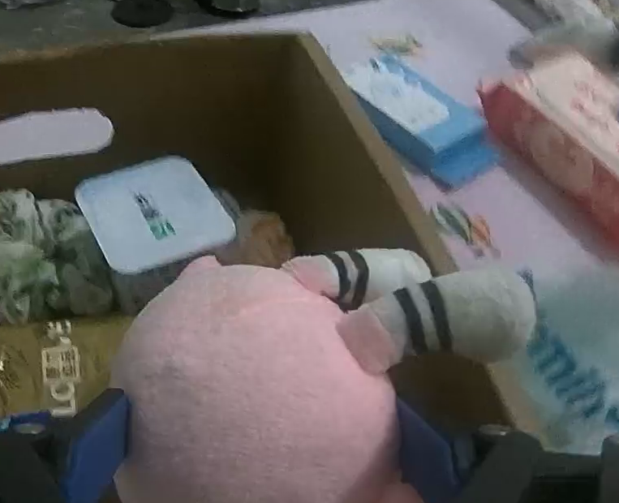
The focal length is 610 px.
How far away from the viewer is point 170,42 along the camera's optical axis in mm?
290

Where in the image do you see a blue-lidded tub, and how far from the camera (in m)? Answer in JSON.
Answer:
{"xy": [152, 212], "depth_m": 0.279}

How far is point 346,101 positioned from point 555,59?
12.04 inches

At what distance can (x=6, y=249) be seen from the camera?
27.8 centimetres

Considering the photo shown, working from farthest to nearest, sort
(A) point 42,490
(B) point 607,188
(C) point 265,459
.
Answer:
(B) point 607,188
(C) point 265,459
(A) point 42,490

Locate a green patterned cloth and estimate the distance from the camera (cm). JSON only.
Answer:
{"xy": [35, 253], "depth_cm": 27.9}

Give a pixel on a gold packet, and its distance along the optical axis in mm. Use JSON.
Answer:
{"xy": [47, 363], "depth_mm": 250}

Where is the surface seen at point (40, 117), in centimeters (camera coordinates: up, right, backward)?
(7.4, -14.4, -30.1)

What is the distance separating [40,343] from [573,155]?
0.382 metres

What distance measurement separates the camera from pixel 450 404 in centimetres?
21.1

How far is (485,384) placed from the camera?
0.635 feet

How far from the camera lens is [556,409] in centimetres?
21.7

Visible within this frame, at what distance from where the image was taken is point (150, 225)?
0.274 metres

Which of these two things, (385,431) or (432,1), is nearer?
(385,431)

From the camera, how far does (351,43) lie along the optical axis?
1.771ft

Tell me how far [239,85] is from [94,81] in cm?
7.8

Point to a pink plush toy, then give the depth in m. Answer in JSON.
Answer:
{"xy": [262, 395], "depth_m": 0.118}

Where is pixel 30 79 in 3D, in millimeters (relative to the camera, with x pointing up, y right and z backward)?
(88, -139, -274)

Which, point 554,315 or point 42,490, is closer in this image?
point 42,490

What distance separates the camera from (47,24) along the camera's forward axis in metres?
1.323

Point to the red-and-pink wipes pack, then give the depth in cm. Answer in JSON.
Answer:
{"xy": [591, 148], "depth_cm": 41.3}

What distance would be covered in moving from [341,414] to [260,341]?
0.022m
